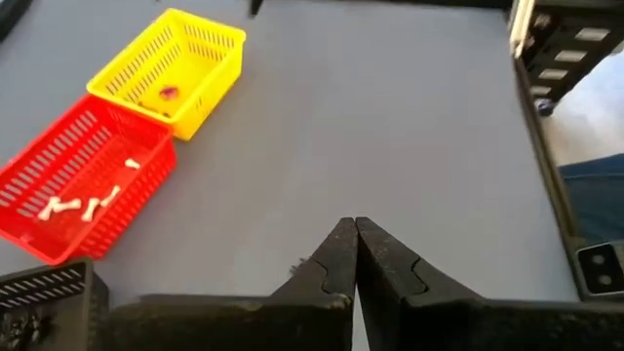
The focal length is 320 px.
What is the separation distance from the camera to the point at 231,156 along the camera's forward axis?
36.3cm

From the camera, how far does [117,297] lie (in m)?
0.289

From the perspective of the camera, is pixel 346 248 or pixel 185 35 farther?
pixel 185 35

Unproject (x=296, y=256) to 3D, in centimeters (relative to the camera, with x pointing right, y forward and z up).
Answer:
(-1.8, 31.1, -7.7)

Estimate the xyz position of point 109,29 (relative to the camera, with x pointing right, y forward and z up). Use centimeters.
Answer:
(-30.0, 45.6, 21.7)

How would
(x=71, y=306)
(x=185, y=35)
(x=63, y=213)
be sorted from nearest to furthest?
(x=71, y=306) → (x=63, y=213) → (x=185, y=35)

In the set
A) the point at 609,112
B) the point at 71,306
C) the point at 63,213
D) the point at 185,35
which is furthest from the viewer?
the point at 609,112

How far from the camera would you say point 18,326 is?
0.887 feet

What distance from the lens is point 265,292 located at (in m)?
0.295

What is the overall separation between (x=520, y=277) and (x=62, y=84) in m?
0.582

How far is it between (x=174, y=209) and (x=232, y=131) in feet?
0.370

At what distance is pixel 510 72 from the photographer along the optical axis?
44.1 cm

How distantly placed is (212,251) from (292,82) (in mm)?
237

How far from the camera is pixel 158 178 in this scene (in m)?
0.330

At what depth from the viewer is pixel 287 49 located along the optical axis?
44.8 cm

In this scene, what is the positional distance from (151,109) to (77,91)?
10.8 centimetres

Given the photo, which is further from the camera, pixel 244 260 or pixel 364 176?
pixel 364 176

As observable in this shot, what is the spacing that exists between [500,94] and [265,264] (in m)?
0.375

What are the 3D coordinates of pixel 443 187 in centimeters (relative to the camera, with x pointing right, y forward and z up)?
(14.3, 35.2, -1.0)

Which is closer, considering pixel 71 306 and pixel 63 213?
pixel 71 306

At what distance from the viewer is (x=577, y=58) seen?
1.869 ft

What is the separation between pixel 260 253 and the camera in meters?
0.312

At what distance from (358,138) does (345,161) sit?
0.035m
